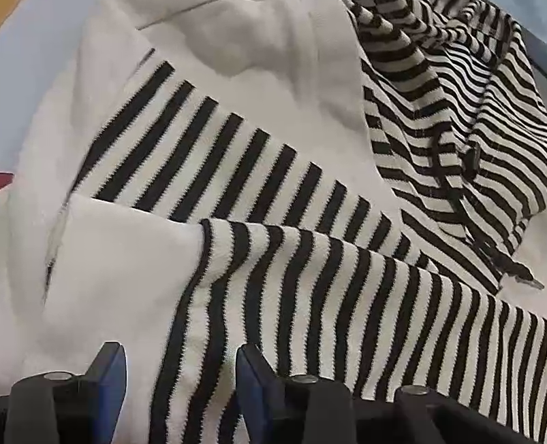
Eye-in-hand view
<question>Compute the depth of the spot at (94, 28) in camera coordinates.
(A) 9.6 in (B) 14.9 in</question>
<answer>(A)</answer>
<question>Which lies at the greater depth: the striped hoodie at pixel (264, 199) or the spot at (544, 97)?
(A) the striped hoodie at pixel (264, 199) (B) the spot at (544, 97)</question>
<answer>(B)</answer>
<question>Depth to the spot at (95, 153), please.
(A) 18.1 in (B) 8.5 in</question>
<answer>(B)</answer>
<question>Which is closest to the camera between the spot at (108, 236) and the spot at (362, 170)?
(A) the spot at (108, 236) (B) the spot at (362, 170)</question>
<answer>(A)</answer>
